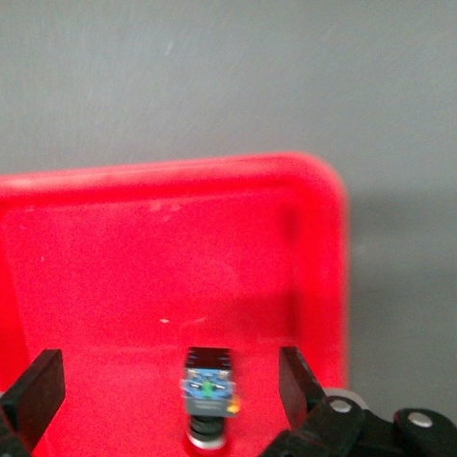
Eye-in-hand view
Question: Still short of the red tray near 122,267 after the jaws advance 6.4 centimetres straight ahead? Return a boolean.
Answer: True

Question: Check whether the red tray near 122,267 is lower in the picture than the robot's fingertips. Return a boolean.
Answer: False.

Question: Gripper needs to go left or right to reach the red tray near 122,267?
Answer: Left.

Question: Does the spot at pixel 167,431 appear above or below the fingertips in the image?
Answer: Below.

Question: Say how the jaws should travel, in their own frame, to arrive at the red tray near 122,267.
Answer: Left by 4.3 centimetres / up by 2.8 centimetres / forward by 10.5 centimetres.

